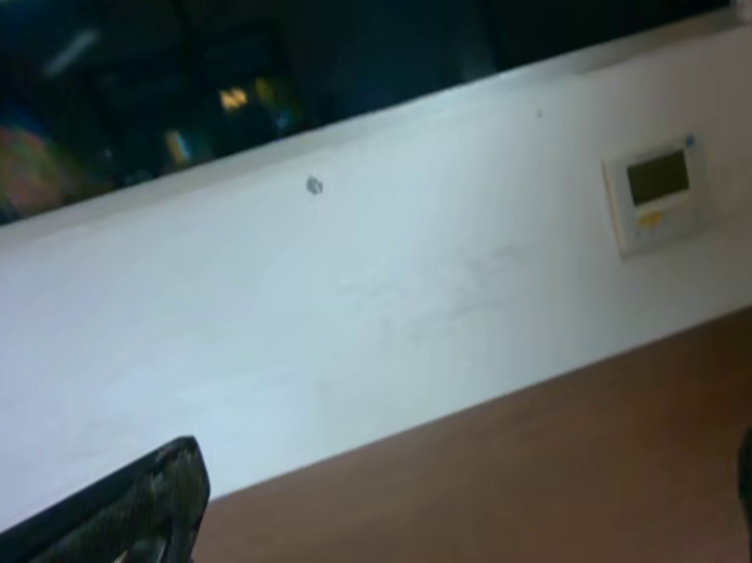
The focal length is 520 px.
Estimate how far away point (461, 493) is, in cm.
53.1
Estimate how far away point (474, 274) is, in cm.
64.3
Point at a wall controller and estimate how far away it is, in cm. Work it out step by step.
Pixel: (665, 199)
Endpoints: (675, 142), (700, 229)
Apparent size = √((700 − 675)² + (229 − 142)²) = 91 px
Actual size ≈ 11.9 cm
Distance from the camera = focal length × actual size ÷ apparent size = 520 × 11.9 ÷ 91 = 68.0 cm
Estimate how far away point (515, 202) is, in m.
0.630
